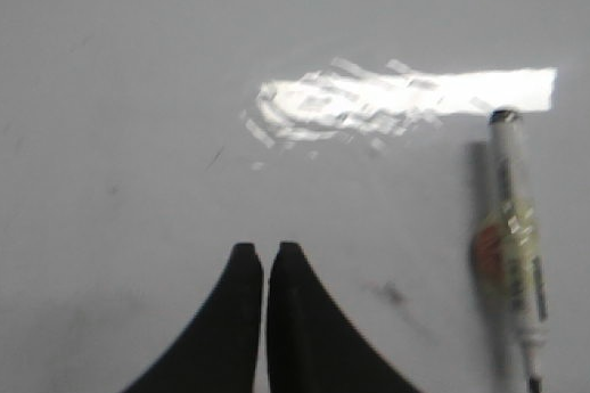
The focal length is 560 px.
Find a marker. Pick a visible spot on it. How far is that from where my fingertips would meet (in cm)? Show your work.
Where the fingertips would meet: pixel (266, 282), depth ≈ 11.6 cm
Marker: pixel (516, 217), depth ≈ 26.5 cm
Ahead = object depth − fingertip depth = 26.5 − 11.6 = 14.9 cm
Right of the fingertips ≈ 11.7 cm
Down from the fingertips ≈ 1.1 cm
Straight-line distance = √(ahead² + right² + down²) = √(14.9² + 11.7² + 1.1²) = 19.0 cm
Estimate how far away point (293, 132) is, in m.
0.297
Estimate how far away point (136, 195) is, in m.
0.277
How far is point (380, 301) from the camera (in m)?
0.263
